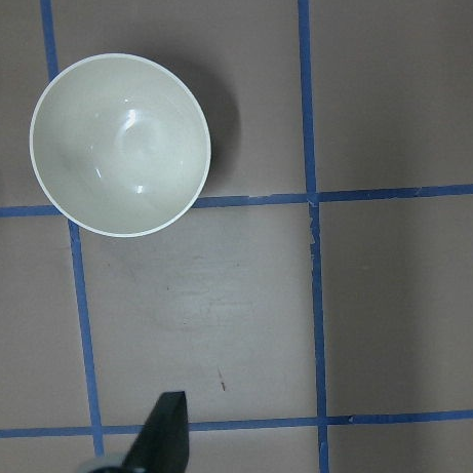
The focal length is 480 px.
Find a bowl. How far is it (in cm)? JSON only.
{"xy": [120, 140], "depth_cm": 46.1}
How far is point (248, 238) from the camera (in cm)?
47.8
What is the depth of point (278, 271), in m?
0.483
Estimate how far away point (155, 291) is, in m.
0.487
